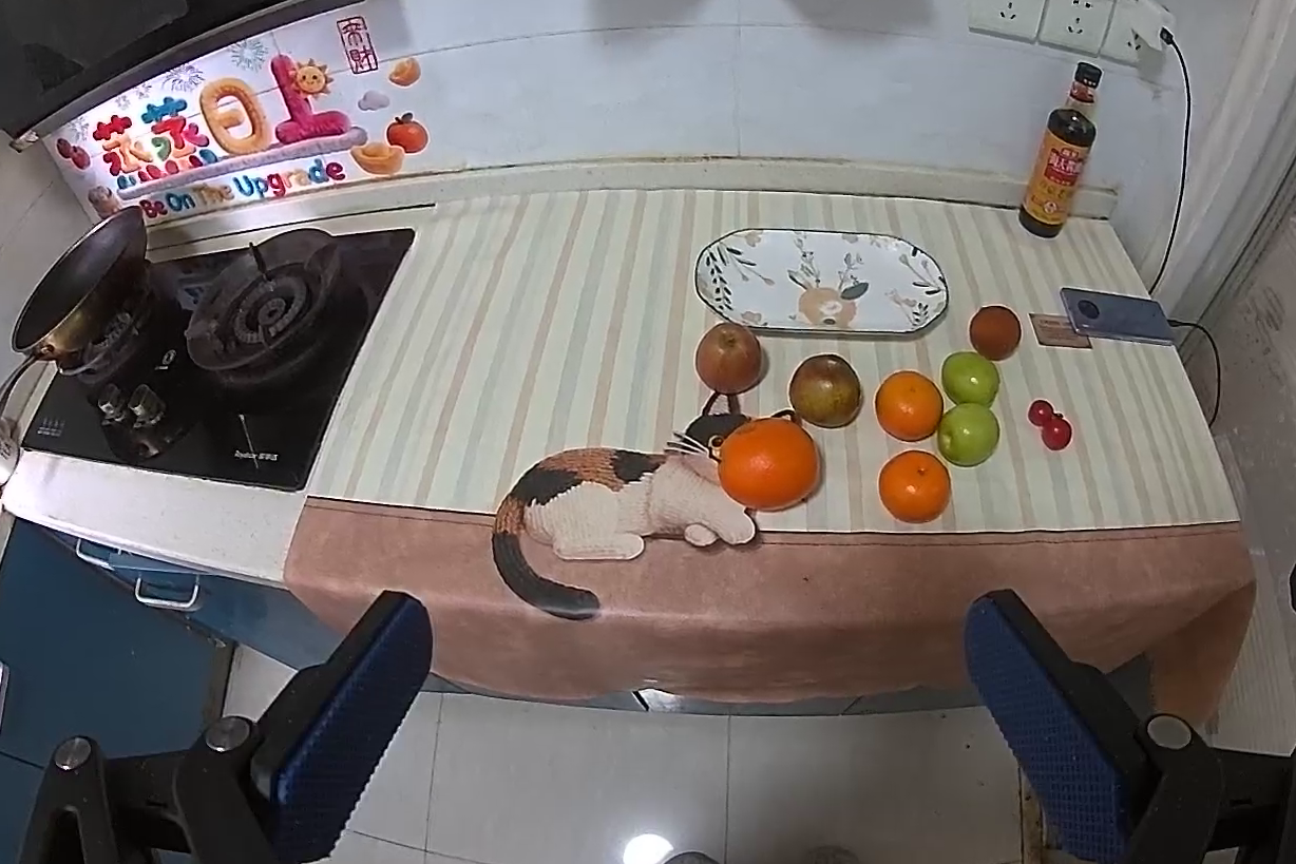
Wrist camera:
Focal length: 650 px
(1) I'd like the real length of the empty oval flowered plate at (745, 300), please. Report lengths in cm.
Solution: 28.1 centimetres
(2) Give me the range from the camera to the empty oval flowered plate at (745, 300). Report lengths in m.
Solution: 0.689 metres
